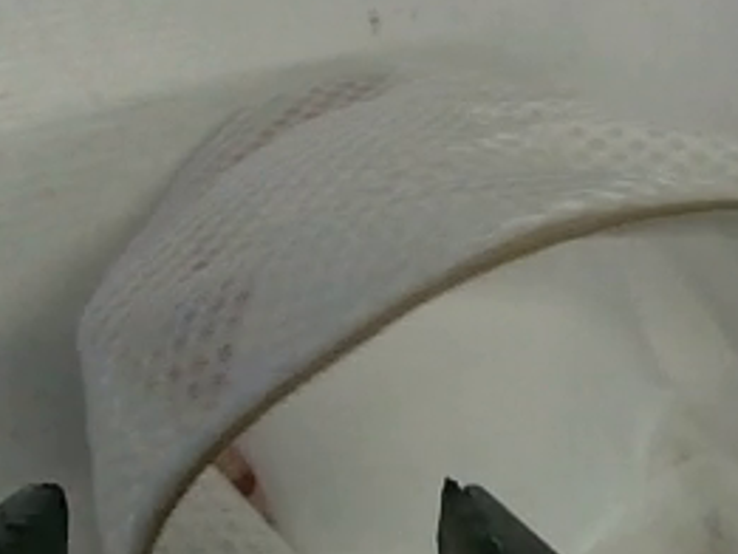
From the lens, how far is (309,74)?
31.2cm

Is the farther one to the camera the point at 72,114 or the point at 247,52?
the point at 247,52

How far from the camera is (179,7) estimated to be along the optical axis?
0.954ft

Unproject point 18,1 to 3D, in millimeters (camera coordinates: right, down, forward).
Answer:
(-86, -67, 268)

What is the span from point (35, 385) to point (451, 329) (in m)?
0.11

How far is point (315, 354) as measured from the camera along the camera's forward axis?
0.17 meters

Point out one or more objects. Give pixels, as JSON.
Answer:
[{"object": "bra", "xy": [566, 422]}, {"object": "mesh wall", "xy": [340, 221]}]

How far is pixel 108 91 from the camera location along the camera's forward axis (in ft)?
0.92

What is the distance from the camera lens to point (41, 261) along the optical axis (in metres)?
0.27

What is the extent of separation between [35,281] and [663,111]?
227 millimetres

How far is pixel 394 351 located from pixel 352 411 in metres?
0.02

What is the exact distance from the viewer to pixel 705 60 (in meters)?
0.40

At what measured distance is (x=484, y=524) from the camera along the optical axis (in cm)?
12.5

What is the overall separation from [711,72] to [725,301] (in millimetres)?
179

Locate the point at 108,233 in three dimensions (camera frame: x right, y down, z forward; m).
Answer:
(-0.066, -0.011, 0.277)

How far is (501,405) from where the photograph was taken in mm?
301
